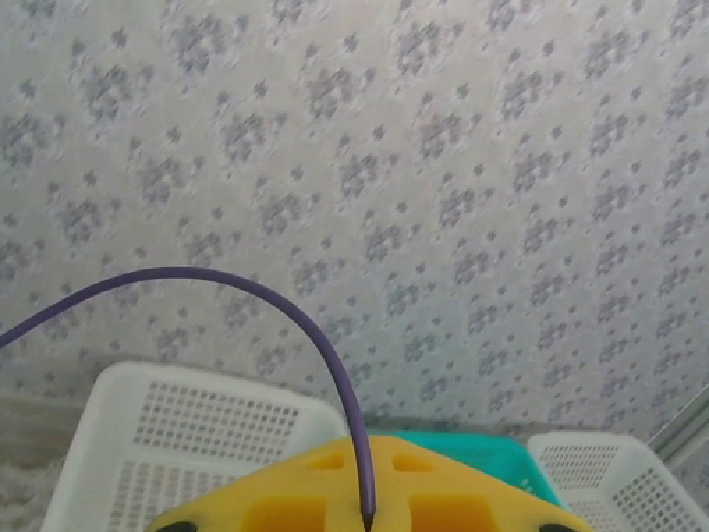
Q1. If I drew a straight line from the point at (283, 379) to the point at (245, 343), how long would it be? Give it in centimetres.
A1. ~7.8 cm

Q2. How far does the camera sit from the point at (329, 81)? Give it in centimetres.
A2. ~47.8 cm

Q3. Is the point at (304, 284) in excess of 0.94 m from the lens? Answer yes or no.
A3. no

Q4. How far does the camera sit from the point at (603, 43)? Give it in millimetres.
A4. ~504 mm

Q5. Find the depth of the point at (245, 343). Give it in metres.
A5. ~0.636 m

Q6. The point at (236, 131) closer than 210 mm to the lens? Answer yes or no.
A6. no

